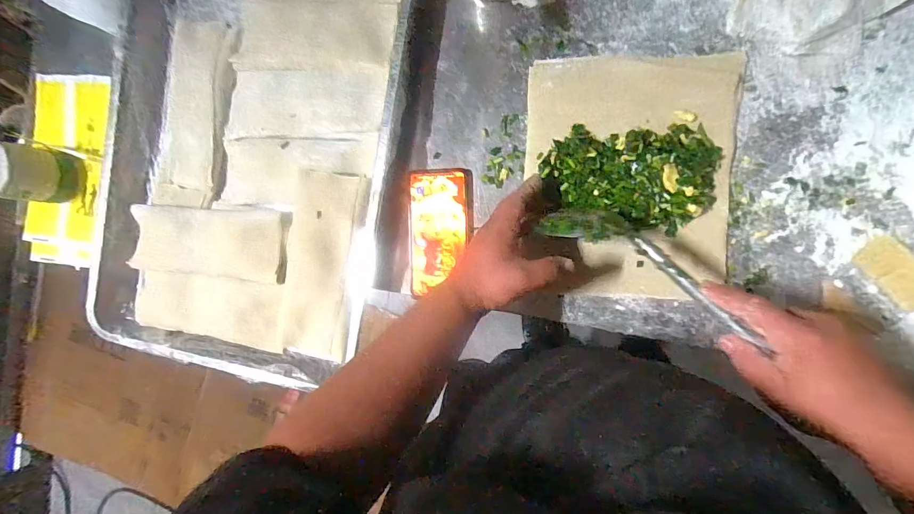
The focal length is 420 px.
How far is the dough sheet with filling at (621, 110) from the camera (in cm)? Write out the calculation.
Opposite edges: (635, 56), (635, 296)
Actual size across the line of sight ≈ 26.9 cm
Apparent size = 296 − 56 = 240 px
Distance from the camera = focal length × actual size / apparent size = 420 × 26.9 / 240 = 47.1 cm
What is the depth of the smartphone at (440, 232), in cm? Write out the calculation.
Opposite edges: (421, 170), (421, 295)
Actual size across the line of sight ≈ 15.6 cm
Apparent size = 295 − 170 = 125 px
Distance from the camera = focal length × actual size / apparent size = 420 × 15.6 / 125 = 52.4 cm
